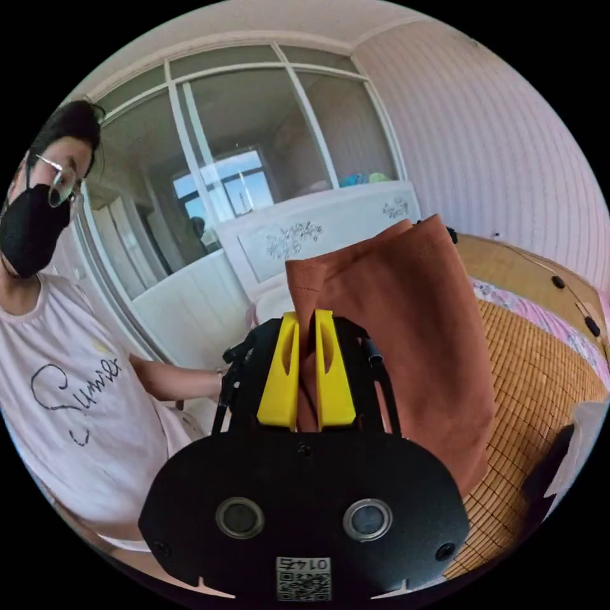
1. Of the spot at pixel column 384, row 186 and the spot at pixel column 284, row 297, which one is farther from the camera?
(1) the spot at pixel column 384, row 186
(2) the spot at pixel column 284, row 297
1
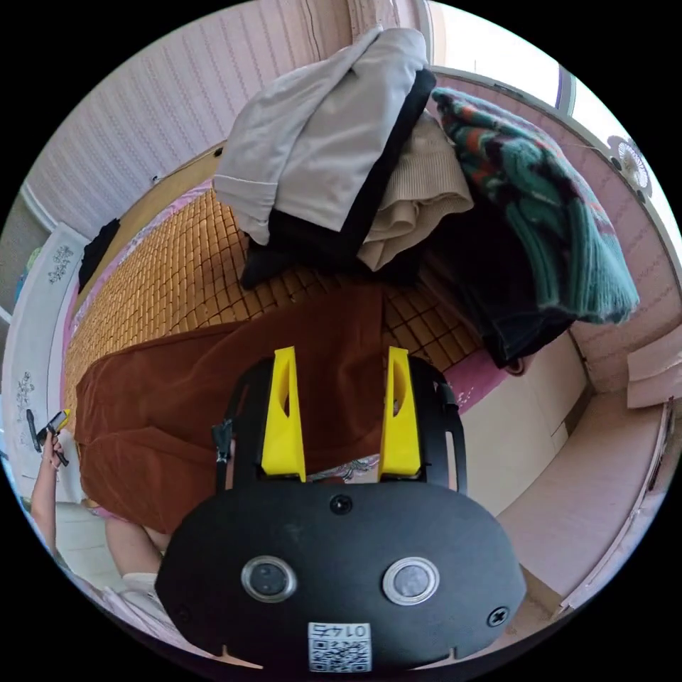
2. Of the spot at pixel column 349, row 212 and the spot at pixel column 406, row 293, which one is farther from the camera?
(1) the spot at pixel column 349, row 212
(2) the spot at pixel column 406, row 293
2
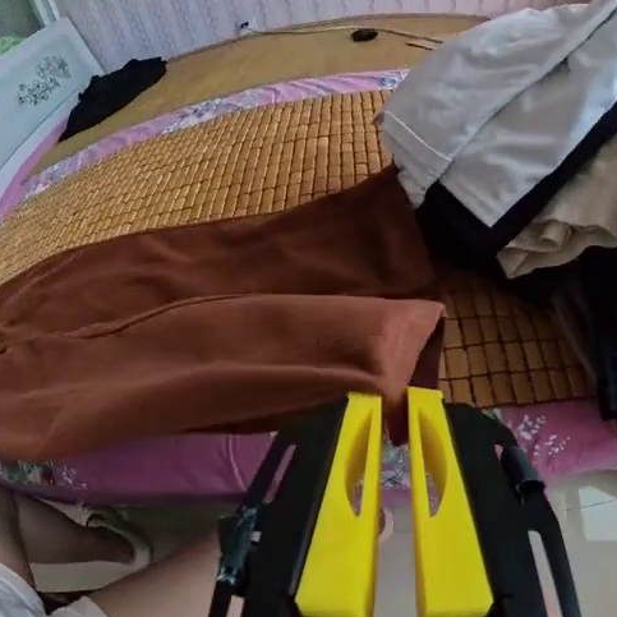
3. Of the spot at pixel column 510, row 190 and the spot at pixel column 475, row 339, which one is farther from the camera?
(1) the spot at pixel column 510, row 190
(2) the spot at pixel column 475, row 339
2
